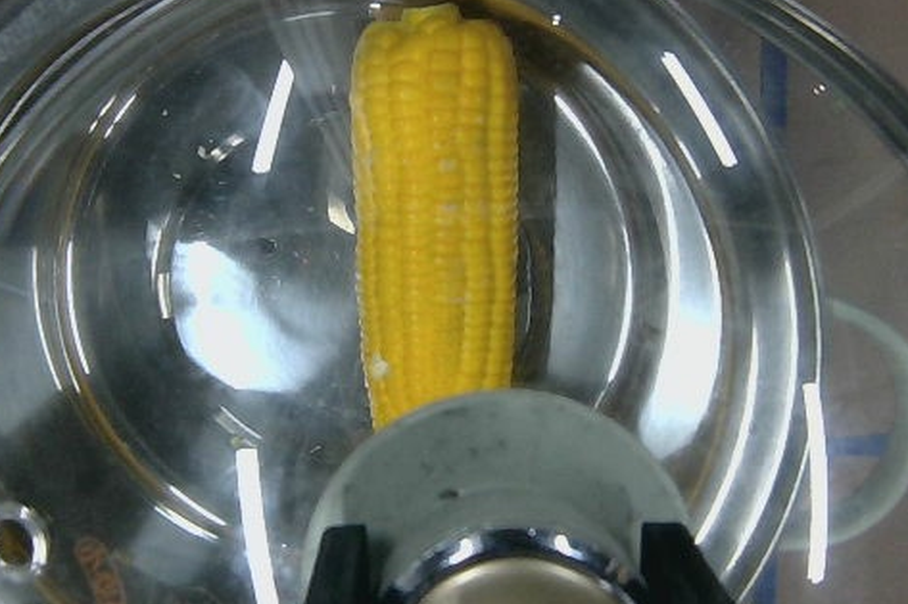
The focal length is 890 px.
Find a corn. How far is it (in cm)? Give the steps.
Pixel: (436, 83)
Endpoints: (358, 217), (518, 211)
Span in pixels = √((518 − 358)² + (217 − 211)²) = 160 px
Real span ≈ 4.4 cm
Distance = focal length × real span / span in pixels = 890 × 4.4 / 160 = 24.5 cm
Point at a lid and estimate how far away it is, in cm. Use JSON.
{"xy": [786, 298], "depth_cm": 22.2}
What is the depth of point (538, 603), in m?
0.12
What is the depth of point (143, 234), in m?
0.24
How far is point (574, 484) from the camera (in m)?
0.14
